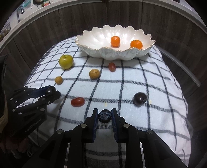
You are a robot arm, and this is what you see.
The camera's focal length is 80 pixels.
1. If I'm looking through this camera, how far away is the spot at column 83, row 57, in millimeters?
261 mm
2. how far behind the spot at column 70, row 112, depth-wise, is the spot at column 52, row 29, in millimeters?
221 mm
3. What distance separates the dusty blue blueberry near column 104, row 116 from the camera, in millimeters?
106 mm
